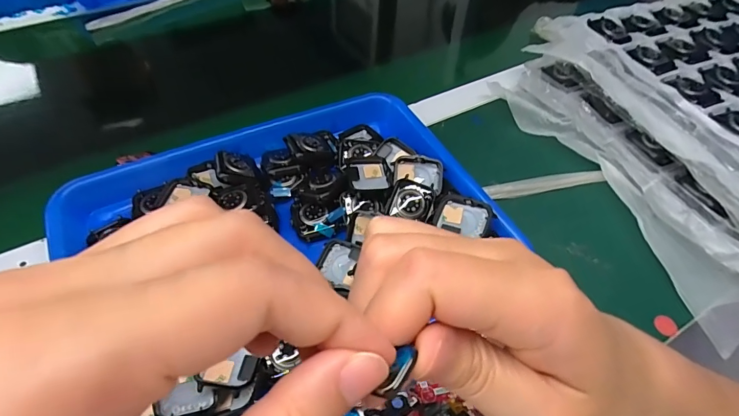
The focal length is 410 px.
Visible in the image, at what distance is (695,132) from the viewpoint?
0.358m

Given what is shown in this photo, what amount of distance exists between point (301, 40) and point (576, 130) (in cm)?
207.4

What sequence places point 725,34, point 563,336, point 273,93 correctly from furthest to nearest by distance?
point 273,93 > point 725,34 > point 563,336

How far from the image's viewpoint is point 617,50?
412 mm

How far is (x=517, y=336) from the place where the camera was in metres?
0.113

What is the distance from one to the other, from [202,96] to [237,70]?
0.230m

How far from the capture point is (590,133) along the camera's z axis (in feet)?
1.396

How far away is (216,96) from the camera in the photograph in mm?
2177

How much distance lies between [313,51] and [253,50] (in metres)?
0.324

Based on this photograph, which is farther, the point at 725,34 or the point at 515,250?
the point at 725,34

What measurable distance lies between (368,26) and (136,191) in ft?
5.765

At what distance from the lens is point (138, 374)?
2.42 inches

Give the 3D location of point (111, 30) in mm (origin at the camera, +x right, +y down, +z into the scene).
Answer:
(-368, -253, 582)

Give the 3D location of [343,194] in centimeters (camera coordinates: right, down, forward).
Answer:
(-2.2, -1.1, 34.4)

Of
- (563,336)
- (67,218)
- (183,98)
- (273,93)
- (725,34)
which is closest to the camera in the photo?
(563,336)

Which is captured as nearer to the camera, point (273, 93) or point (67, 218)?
point (67, 218)

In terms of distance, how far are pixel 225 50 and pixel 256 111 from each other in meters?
0.350

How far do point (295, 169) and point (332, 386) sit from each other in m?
0.292

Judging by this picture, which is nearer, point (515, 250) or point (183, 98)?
point (515, 250)

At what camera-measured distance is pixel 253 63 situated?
2.209 m

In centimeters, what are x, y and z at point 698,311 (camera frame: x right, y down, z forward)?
(26.5, 8.3, 32.9)

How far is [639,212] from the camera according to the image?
15.31 inches

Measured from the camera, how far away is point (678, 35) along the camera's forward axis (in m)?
0.437
